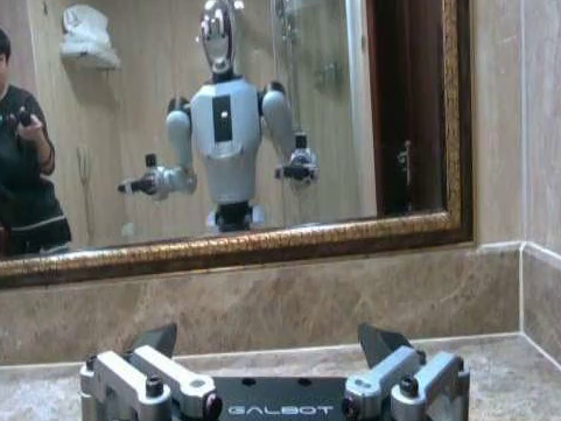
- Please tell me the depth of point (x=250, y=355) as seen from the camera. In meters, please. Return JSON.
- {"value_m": 0.731}
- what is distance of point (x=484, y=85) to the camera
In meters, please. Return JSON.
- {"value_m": 0.690}
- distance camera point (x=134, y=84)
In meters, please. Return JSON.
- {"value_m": 3.103}
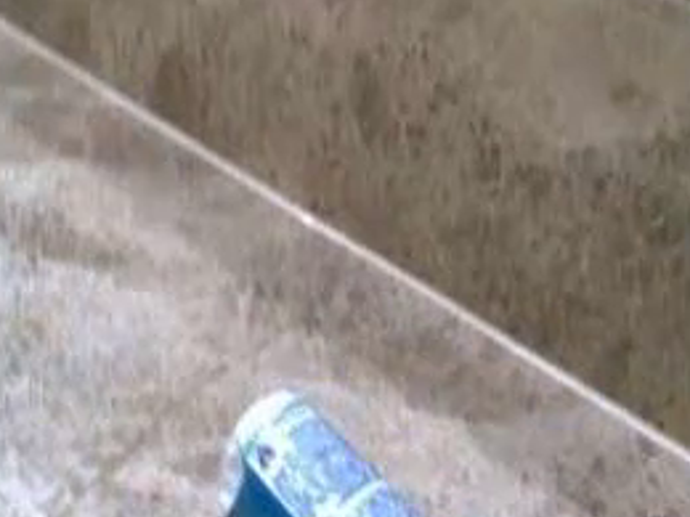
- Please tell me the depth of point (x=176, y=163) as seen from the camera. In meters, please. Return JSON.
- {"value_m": 0.444}
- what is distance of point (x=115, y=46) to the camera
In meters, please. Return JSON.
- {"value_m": 0.476}
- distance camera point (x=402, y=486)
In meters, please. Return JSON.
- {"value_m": 0.303}
